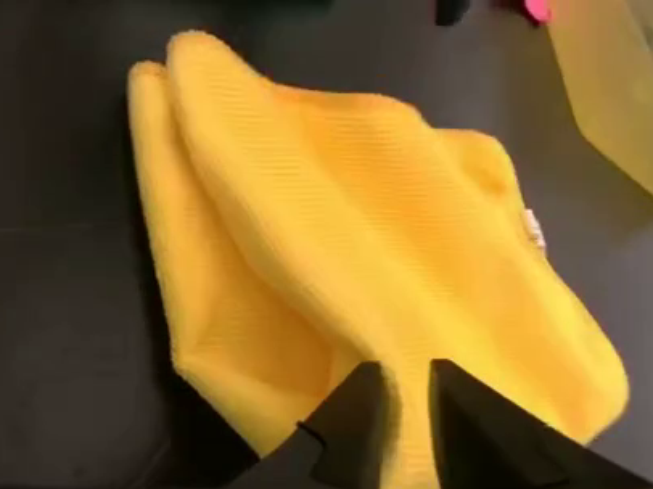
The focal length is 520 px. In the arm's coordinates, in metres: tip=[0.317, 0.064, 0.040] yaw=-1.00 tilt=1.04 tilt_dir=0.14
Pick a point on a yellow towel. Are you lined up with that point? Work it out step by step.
Yellow towel: at (348, 254)
Going straight down, the gripper lands at: (277, 437)
Error right in the image ≈ -0.007 m (measured parallel to the ground, though from here the point appears right of the landing spot)
Error up in the image ≈ 0.035 m
Image right, in the arm's axes = (cos(yaw), sin(yaw)) = (cos(-1.00), sin(-1.00)) = (0.540, -0.841)
Image up, in the arm's axes = (-sin(yaw), cos(yaw)) = (0.841, 0.540)
Move = error right × image right + error up × image up = -0.007 × (0.540, -0.841) + 0.035 × (0.841, 0.540) = (0.026, 0.025) m
Goal = tip + move = (0.317, 0.064) + (0.026, 0.025) = (0.343, 0.089) m
Length of the move = √(0.026² + 0.025²) = 0.036 m
Lined up (within 0.02 m)? 0.036 ≥ 0.02, so no
